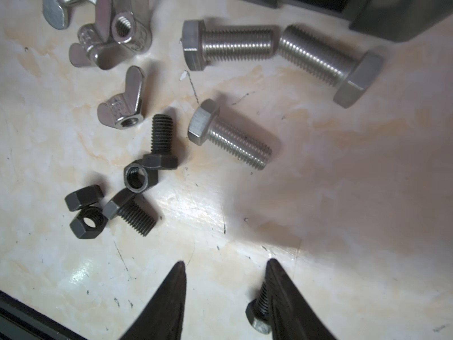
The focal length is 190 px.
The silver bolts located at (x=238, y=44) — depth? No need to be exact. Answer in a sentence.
Its depth is about 11 cm.
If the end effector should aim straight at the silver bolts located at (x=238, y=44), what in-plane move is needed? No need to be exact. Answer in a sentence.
Adjust 0 cm to the right and 10 cm up.
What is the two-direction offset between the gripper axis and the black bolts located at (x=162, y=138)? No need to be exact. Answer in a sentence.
To center the black bolts located at (x=162, y=138) on the tool axis, the gripper moves 4 cm to the left and 5 cm up.
